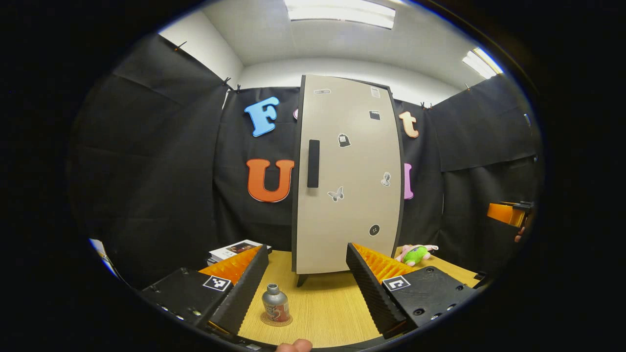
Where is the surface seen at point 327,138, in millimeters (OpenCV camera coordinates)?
(48, -128, 440)

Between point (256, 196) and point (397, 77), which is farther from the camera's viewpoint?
point (397, 77)

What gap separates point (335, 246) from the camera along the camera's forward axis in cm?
41.8

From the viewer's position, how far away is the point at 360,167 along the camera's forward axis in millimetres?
444

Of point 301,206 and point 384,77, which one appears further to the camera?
point 384,77

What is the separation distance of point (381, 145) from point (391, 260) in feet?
1.440

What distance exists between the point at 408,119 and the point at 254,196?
4.159 feet

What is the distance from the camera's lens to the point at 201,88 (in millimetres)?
662

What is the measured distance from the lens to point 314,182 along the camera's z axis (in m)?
0.418

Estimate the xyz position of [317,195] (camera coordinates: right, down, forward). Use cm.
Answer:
(1.7, 5.6, 42.3)

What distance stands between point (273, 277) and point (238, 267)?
0.602 metres

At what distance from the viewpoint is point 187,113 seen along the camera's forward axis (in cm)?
62.3

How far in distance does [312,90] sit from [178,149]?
30.08 inches

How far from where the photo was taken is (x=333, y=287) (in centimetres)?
46.8

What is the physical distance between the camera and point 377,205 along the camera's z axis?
439mm

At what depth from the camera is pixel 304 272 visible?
40.3 centimetres

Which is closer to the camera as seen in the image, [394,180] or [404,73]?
[394,180]
